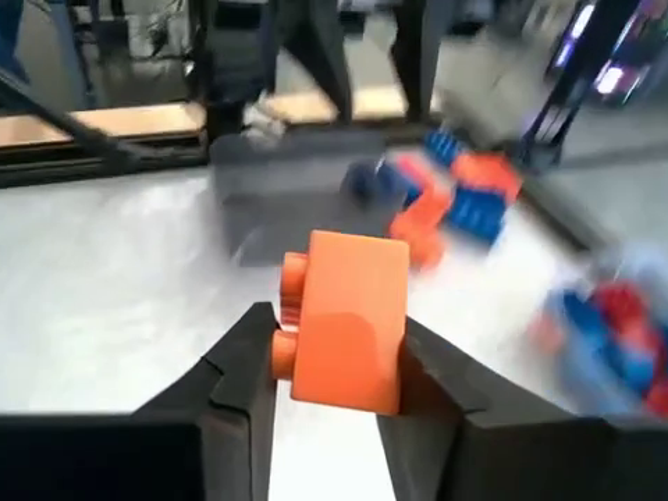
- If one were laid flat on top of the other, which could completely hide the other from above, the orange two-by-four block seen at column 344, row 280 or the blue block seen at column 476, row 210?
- the blue block
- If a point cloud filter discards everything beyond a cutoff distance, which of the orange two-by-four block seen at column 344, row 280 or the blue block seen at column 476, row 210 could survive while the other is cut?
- the orange two-by-four block
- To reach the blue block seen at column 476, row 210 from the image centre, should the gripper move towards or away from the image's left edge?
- away from
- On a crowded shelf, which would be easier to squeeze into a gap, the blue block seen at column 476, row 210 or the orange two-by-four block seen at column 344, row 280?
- the orange two-by-four block
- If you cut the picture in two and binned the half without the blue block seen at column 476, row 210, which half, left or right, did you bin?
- left
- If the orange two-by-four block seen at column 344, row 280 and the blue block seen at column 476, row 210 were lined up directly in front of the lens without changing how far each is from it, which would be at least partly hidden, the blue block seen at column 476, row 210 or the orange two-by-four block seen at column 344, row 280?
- the blue block
